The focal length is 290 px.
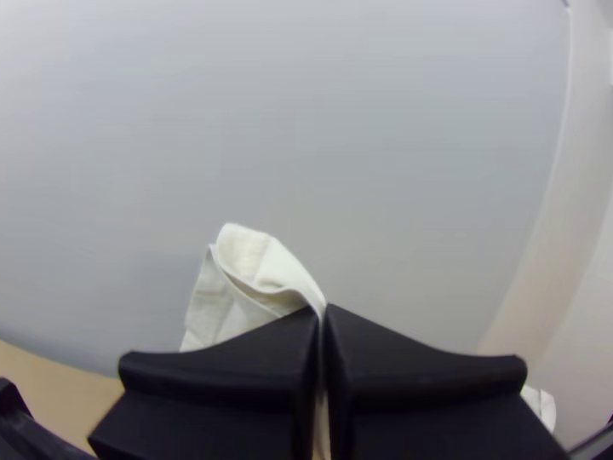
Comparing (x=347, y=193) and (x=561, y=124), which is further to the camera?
(x=561, y=124)

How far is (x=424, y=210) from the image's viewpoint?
1.611 feet

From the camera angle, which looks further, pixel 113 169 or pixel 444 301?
pixel 444 301

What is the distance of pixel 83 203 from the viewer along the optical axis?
30.1 centimetres

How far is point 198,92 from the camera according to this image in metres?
0.31

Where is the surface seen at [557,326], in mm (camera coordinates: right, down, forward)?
(1343, 517, 1086)

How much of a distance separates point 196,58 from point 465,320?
0.79m

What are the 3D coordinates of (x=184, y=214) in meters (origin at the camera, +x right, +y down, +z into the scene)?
(-0.159, -0.021, 0.358)

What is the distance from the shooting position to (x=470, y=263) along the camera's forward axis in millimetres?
588

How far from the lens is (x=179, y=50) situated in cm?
28.5

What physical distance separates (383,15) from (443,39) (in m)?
0.13

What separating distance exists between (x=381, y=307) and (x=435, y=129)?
13.34 inches

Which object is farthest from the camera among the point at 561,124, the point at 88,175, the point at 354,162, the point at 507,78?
the point at 561,124

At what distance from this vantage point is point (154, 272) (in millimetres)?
365

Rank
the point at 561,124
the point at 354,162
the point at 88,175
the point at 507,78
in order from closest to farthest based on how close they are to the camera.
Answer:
1. the point at 88,175
2. the point at 354,162
3. the point at 507,78
4. the point at 561,124

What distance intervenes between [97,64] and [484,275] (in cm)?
85.6

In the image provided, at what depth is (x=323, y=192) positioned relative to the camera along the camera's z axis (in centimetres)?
41.6

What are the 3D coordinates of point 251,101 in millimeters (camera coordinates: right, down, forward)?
(-70, -160, 340)

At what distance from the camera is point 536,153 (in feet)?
1.89

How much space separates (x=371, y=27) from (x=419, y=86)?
124 millimetres

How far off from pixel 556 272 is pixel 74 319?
56.42 inches

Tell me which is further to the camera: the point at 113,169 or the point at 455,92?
the point at 455,92

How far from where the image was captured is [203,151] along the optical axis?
341 mm
